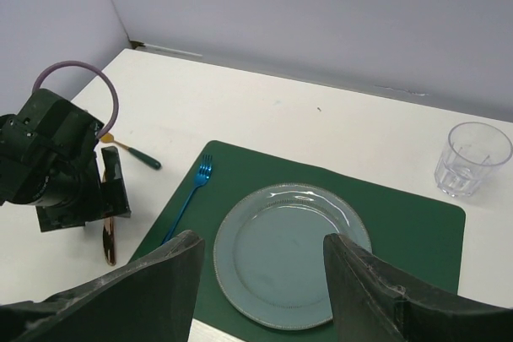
Align with the blue utensil handle seen at (x=177, y=219): left or right?
=> Left.
What is the projected distance from the fingertips to the plate seen at (x=268, y=263) along the approach direction, in mm?
=> 151 mm.
How far must you still advance to be level with the placemat seen at (x=415, y=230), in mm?
=> 197 mm.
Would you say the placemat seen at (x=415, y=230) is left or right of the gripper?
=> Right.
teleop check: sideways distance from claw to the plate seen at (x=268, y=263), in mm?
=> Right: 3 mm.
If I'm looking through this camera, how far away is the blue utensil handle seen at (x=177, y=219), in mm?
=> 529 mm.
